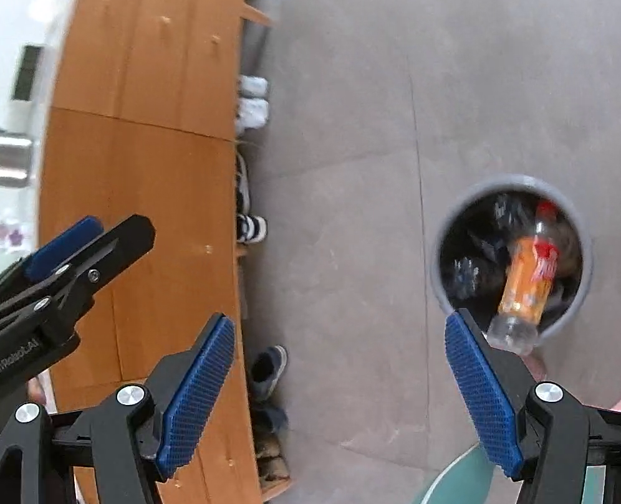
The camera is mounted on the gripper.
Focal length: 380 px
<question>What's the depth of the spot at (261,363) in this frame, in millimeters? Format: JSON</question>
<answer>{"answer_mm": 1081}</answer>
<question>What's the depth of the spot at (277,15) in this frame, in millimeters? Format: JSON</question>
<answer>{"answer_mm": 1086}</answer>
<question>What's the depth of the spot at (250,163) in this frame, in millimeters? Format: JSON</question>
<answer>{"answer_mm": 1165}</answer>
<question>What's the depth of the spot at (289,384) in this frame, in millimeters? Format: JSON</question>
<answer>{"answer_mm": 1073}</answer>
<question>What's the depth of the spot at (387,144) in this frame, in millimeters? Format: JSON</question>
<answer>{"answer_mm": 839}</answer>
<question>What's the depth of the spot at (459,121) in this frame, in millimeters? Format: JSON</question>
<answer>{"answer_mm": 719}</answer>
